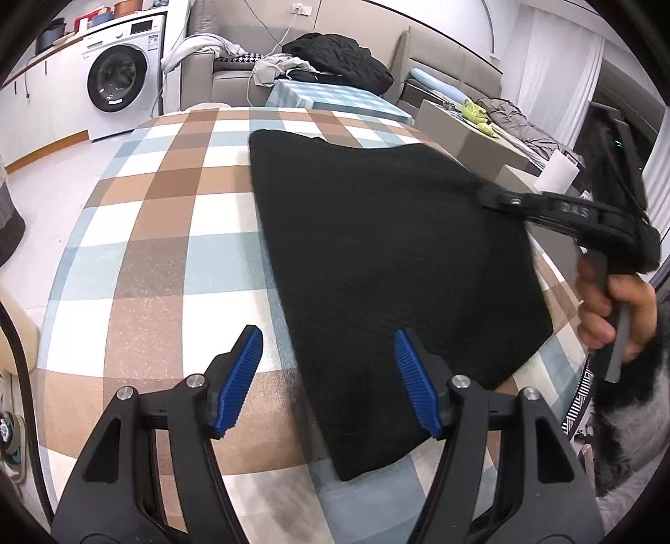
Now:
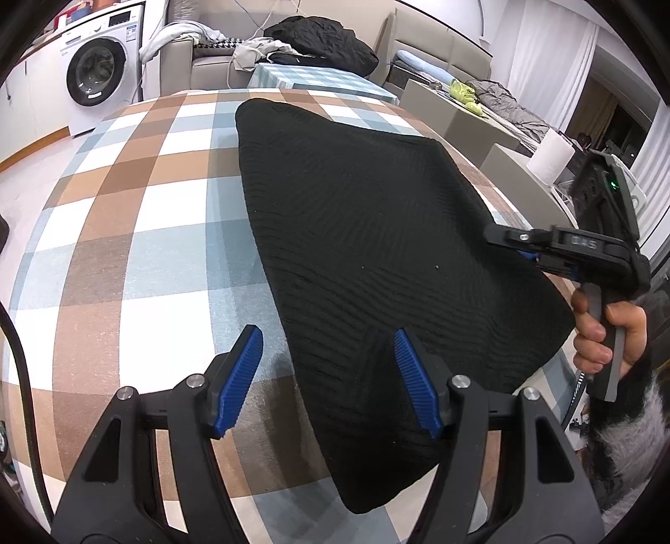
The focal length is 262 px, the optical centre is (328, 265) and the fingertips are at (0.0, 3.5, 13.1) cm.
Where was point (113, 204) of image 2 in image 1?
[161, 208]
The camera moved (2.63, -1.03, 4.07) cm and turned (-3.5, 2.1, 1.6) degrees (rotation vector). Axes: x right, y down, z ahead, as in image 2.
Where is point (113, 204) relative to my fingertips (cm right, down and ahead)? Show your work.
In image 1: (161, 208)
Lens distortion: too large to triangulate
Estimated depth ≈ 20.6 cm
Right of the camera ≈ -23.4 cm
Down from the camera ≈ -6.7 cm
From the fingertips = (right, down, depth) − fingertips = (-23.4, -6.7, 20.6) − (0.0, 3.5, 13.1) = (-23.4, -10.2, 7.5) cm
Would the fingertips close on that exact spot? no
